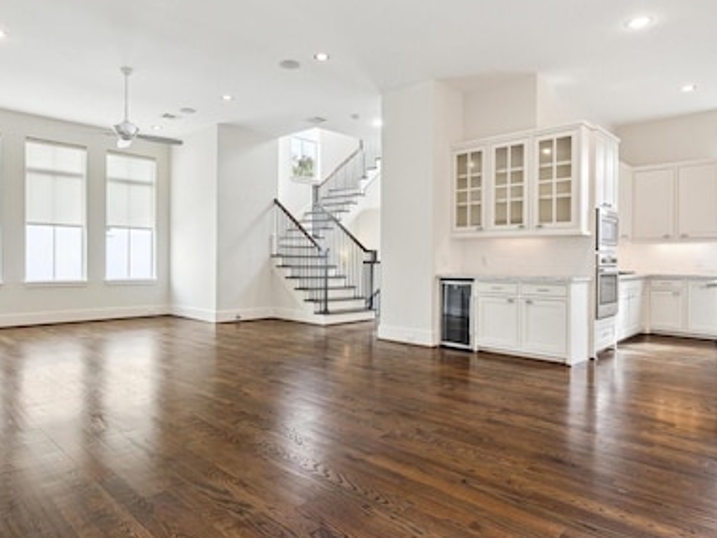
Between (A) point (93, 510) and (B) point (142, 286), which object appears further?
(B) point (142, 286)

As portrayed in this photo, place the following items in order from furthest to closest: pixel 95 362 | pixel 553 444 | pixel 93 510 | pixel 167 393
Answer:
pixel 95 362
pixel 167 393
pixel 553 444
pixel 93 510

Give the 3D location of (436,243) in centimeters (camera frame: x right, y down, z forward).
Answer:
(95, -32, 632)

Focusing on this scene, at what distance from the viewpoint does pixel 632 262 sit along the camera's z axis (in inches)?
324

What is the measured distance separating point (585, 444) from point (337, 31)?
4.06 m

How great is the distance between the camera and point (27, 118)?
7689mm

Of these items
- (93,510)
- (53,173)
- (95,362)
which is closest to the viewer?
(93,510)

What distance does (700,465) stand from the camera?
283 centimetres

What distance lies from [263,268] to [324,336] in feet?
8.27

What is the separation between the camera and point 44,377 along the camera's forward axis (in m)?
4.49

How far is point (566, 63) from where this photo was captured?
562 cm

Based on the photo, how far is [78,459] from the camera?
2.72 metres

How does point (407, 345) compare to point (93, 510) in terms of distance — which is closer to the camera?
point (93, 510)

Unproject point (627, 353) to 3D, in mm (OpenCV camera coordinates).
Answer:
(3175, 990, 6188)

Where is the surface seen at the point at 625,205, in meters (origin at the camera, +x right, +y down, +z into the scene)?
(4.07, -0.98, 7.93)

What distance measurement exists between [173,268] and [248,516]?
7.93 m

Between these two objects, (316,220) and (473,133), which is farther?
(316,220)

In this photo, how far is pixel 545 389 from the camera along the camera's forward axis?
4.40 m

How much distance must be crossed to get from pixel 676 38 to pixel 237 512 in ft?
18.5

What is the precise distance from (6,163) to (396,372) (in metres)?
6.71

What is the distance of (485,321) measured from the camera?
6023mm

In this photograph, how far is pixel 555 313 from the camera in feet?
18.0

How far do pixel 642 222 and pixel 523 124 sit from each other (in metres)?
3.04
